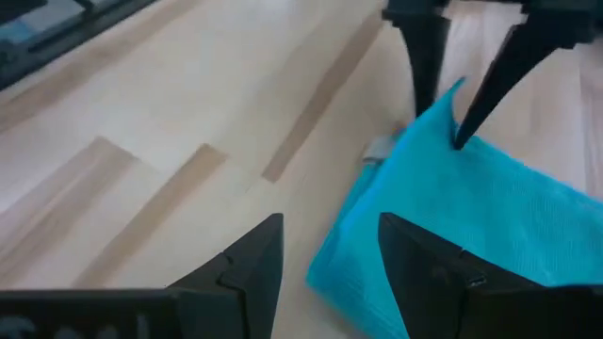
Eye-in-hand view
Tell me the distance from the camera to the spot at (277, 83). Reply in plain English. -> About 19.7 cm.
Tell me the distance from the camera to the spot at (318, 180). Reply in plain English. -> About 16.7 cm.
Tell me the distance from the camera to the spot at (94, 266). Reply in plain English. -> About 12.3 cm.
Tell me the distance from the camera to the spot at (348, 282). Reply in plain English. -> About 13.9 cm.
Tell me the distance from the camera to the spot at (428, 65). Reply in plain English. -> About 16.7 cm.
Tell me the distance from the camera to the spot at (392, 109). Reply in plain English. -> About 20.7 cm.
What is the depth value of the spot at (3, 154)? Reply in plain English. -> Close to 13.8 cm.
